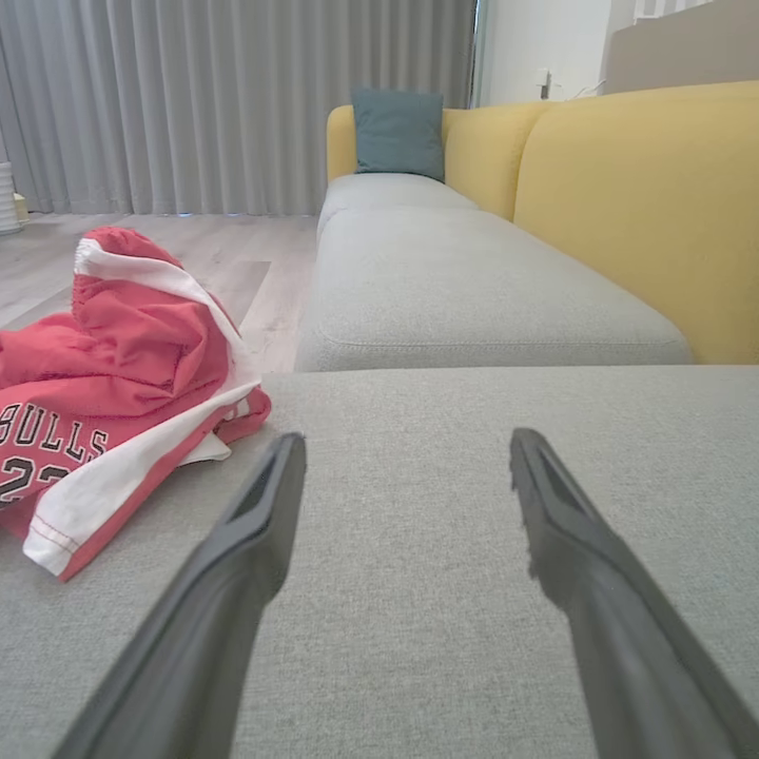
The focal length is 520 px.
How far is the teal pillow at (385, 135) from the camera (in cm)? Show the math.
True span ≈ 42.3 cm
Opposite edges: (356, 135), (440, 135)
Span in pixels = 440 - 356 = 84 px
Depth = focal length × true span / span in pixels = 520 × 42.3 / 84 = 261.9 cm
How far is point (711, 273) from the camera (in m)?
0.75
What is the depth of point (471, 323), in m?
0.70
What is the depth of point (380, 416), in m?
0.41
